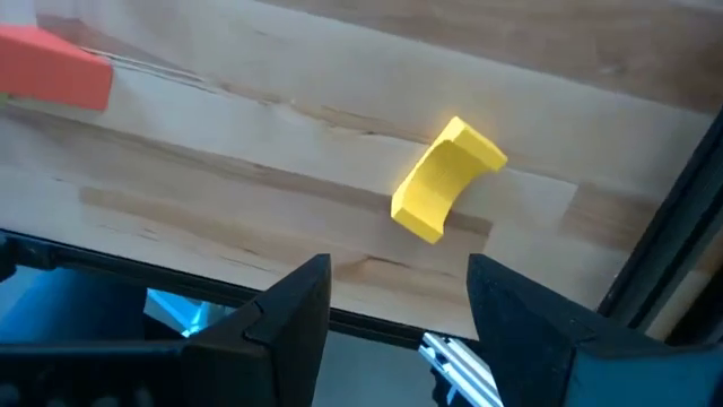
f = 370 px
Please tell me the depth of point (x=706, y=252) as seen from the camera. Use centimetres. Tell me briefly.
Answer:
The range from the camera to point (x=706, y=252) is 21.7 centimetres.
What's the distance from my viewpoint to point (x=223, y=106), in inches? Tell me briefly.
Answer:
From the lens, point (x=223, y=106) is about 8.4 inches away.
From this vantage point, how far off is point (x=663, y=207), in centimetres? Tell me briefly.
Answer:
The depth of point (x=663, y=207) is 21.4 centimetres.
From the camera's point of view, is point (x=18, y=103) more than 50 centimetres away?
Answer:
No
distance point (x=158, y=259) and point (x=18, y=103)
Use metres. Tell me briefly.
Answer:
The distance from point (x=158, y=259) to point (x=18, y=103) is 0.125 metres.
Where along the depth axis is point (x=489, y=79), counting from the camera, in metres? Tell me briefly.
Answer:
From where the picture was taken, point (x=489, y=79) is about 0.196 metres away.
